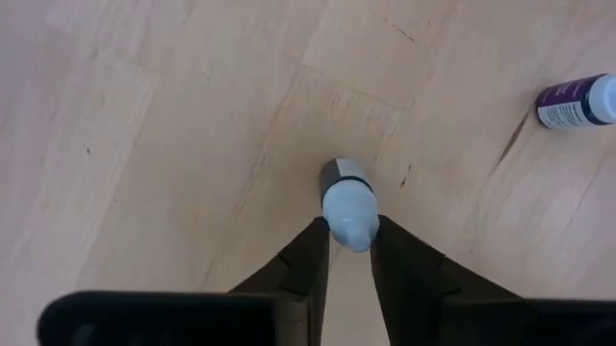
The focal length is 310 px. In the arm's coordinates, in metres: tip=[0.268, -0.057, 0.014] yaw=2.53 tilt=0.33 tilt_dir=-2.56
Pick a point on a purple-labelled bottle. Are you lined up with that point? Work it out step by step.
Purple-labelled bottle: pixel (574, 102)
Where the gripper would land: (339, 230)
Gap right in the image ≈ 0.092 m
Gap up in the image ≈ 0.046 m
Image right, in the arm's axes = (cos(yaw), sin(yaw)) = (cos(2.53), sin(2.53)) = (-0.819, 0.574)
Image up, in the arm's axes = (-sin(yaw), cos(yaw)) = (-0.574, -0.819)
Move = gap right × image right + gap up × image up = 0.092 × (-0.819, 0.574) + 0.046 × (-0.574, -0.819) = (-0.102, 0.015) m
Goal = tip + move = (0.268, -0.057) + (-0.102, 0.015) = (0.166, -0.042) m
Distance to move = √((-0.102)² + 0.015²) = 0.103 m
Lined up (within 0.02 m)? 0.103 ≥ 0.02, so no
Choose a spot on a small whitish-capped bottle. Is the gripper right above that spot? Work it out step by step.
Small whitish-capped bottle: pixel (346, 204)
Where the gripper would land: (339, 230)
Gap right in the image ≈ -0.002 m
Gap up in the image ≈ 0.011 m
Image right, in the arm's axes = (cos(yaw), sin(yaw)) = (cos(2.53), sin(2.53)) = (-0.819, 0.574)
Image up, in the arm's axes = (-sin(yaw), cos(yaw)) = (-0.574, -0.819)
Move = gap right × image right + gap up × image up = -0.002 × (-0.819, 0.574) + 0.011 × (-0.574, -0.819) = (-0.005, -0.010) m
Goal = tip + move = (0.268, -0.057) + (-0.005, -0.010) = (0.263, -0.067) m
Distance to move = √((-0.005)² + (-0.010)²) = 0.011 m
Lined up (within 0.02 m)? 0.011 < 0.02, so yes
